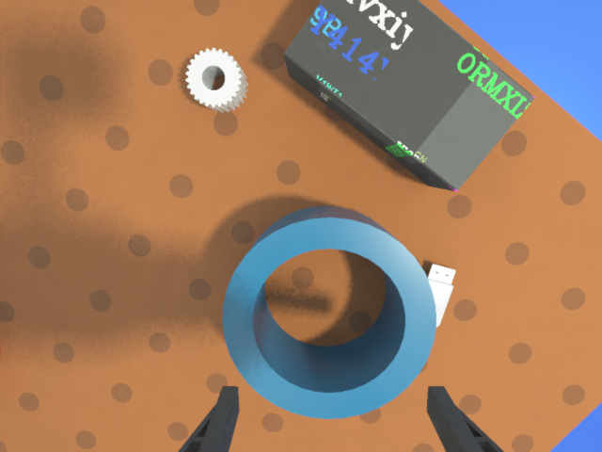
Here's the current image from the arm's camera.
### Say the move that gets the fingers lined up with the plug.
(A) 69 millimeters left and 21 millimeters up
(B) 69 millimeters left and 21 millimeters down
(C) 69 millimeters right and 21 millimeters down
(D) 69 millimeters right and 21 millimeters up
(D)

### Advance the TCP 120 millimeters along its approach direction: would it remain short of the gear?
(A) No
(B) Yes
(A)

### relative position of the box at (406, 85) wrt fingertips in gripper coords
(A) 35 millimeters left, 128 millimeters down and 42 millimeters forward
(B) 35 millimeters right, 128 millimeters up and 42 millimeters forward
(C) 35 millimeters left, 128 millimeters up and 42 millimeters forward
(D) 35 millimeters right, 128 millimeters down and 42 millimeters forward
(B)

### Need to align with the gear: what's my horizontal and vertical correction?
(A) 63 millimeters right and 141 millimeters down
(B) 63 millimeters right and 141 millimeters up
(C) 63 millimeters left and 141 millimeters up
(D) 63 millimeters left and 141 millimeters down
(C)

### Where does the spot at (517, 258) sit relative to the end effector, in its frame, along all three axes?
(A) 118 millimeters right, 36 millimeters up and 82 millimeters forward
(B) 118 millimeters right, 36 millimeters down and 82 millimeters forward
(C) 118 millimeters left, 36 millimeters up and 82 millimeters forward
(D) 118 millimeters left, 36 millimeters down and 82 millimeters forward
(A)

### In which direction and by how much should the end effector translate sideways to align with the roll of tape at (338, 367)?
8 millimeters right

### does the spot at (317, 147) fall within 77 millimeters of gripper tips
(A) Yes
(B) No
(B)

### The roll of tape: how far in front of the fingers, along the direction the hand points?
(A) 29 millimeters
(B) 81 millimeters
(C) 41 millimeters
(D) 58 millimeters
(D)

